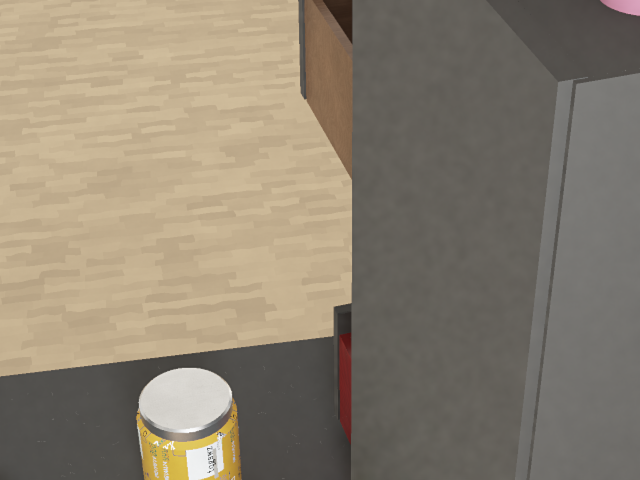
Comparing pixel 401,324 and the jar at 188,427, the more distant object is the jar at 188,427.
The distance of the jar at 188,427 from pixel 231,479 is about 0.09 metres.
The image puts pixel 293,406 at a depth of 1.36 metres.
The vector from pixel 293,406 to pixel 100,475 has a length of 0.20 metres.
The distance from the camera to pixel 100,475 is 1.28 metres.
